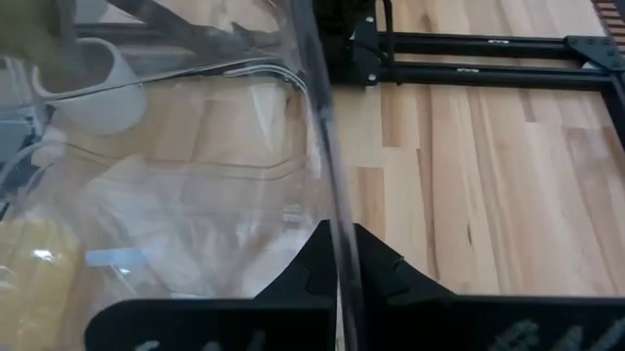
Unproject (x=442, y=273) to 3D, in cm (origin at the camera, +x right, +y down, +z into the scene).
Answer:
(13.4, 9.7, 32.0)

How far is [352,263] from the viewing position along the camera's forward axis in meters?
0.082

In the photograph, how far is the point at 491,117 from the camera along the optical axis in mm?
399

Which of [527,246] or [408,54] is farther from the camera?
[408,54]

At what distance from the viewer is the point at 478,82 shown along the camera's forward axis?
1.368ft

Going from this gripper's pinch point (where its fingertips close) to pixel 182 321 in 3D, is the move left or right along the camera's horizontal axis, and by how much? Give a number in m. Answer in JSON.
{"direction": "left", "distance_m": 0.025}

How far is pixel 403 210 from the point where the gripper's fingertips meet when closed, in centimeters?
25.9

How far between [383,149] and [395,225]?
3.78 inches

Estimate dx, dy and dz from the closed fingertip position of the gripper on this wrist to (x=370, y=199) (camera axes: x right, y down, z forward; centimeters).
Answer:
(5.7, 0.5, 24.9)

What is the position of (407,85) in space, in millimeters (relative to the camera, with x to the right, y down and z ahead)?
(130, -125, 425)

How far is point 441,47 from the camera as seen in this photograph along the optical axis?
1.426 ft

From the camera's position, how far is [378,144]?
388 millimetres

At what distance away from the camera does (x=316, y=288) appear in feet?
0.202

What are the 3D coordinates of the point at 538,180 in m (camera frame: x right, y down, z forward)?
(0.262, 0.003, 0.360)

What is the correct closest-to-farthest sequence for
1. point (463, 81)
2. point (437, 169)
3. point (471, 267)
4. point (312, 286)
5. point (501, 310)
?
point (501, 310) < point (312, 286) < point (471, 267) < point (437, 169) < point (463, 81)

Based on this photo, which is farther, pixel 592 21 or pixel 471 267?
pixel 592 21

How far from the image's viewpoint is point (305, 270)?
0.069 metres

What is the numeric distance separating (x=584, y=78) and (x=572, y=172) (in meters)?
0.135

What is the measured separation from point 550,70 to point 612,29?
13.5cm

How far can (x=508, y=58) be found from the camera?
1.422 feet

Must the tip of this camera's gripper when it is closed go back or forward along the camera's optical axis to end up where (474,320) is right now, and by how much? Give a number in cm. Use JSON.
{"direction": "back", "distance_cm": 7.4}

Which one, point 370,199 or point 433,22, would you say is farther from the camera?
point 433,22

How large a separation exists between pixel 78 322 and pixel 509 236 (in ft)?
1.443

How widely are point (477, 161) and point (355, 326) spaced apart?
35.2 centimetres

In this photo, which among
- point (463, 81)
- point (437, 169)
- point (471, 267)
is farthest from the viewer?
point (463, 81)

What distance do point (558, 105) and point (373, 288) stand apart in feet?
1.538

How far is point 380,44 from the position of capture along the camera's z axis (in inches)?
16.67
